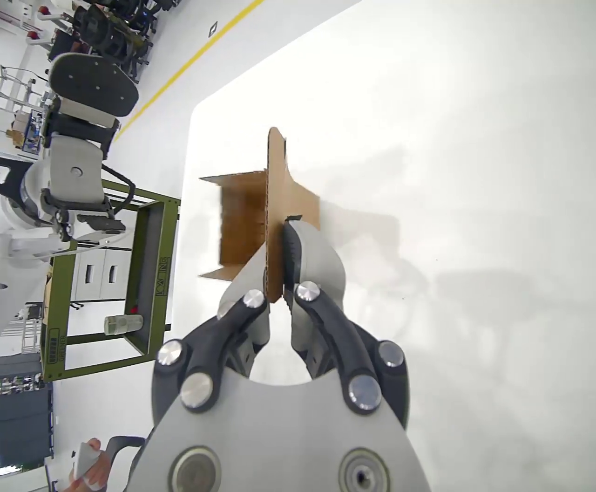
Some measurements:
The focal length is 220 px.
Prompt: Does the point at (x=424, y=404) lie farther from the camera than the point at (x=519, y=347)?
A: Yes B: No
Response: A

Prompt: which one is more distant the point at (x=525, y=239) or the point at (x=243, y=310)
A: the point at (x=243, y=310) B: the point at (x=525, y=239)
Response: B

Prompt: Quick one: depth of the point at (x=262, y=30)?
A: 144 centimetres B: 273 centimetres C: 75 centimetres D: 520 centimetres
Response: A

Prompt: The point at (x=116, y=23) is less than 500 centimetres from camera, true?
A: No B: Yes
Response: B

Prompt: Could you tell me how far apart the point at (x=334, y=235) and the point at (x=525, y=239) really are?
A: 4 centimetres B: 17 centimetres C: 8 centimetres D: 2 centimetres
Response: B

